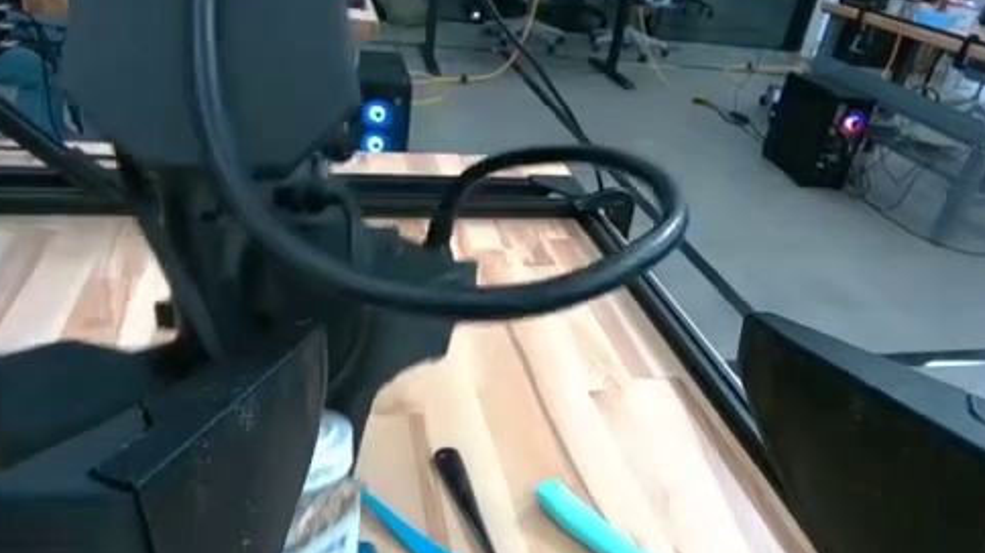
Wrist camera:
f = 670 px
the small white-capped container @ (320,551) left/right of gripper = left
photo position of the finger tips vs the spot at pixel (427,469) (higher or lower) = higher
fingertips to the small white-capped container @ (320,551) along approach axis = 0.091 meters
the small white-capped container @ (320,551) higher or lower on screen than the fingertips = lower
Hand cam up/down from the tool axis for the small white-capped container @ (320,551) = down
